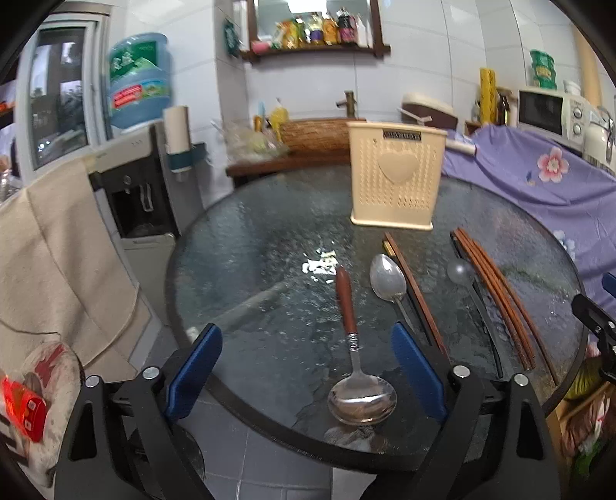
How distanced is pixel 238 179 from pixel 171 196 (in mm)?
302

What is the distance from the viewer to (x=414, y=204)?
0.322 metres

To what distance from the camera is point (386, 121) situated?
110.1 centimetres

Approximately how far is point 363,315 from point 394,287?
4.3 centimetres

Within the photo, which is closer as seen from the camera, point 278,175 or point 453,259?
point 453,259

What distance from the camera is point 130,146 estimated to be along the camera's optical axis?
56.1 cm

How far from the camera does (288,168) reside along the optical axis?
0.843 m

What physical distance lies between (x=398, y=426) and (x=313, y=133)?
0.895 m

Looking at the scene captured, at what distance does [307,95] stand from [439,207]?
3.372 feet

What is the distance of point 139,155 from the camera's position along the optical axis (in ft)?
1.914

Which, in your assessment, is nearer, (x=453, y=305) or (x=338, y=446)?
(x=338, y=446)

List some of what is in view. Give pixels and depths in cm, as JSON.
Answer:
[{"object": "wooden-handled spoon", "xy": [356, 358], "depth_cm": 17.9}]

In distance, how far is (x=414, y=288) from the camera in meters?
0.230

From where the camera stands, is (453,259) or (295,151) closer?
(453,259)

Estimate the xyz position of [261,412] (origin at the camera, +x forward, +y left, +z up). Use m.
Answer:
(0.143, 0.033, -0.112)

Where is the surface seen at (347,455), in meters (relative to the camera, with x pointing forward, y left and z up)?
(0.110, -0.025, -0.126)

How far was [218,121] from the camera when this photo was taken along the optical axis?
2.573 ft

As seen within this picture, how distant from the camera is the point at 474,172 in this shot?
0.706 meters
